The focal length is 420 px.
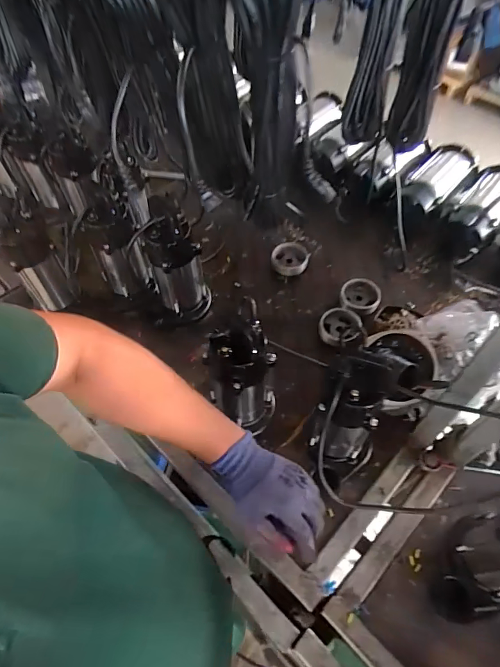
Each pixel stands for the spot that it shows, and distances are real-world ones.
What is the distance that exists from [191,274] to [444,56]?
53.6cm

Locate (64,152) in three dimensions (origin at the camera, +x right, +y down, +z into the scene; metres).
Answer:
(-0.405, -0.394, 0.917)

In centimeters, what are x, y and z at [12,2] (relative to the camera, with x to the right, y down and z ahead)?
(-40.3, -56.2, 71.2)

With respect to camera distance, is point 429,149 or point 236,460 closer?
point 236,460

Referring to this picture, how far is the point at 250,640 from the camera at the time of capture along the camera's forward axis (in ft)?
4.102

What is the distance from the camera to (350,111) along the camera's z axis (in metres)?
0.771

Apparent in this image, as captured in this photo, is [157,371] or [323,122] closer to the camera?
[157,371]

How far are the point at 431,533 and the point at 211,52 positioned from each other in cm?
78.0

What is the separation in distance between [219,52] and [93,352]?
37.5cm

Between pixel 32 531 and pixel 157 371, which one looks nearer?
pixel 32 531

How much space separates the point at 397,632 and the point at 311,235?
86.1 centimetres

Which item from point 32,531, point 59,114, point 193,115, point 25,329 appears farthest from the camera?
point 59,114

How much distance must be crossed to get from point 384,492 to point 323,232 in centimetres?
67.4

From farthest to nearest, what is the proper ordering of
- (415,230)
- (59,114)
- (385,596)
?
(415,230) > (59,114) > (385,596)

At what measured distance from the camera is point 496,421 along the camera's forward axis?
0.666m

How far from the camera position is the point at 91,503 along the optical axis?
34.2 cm

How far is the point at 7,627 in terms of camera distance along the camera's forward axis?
0.751ft

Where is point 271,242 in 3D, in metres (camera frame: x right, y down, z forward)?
(0.057, -0.239, 1.104)

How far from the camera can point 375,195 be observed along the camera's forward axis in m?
1.090

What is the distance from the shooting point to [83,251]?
3.463 ft

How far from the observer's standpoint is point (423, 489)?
75.9 centimetres

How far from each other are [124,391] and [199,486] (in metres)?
0.343

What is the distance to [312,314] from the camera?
3.130ft
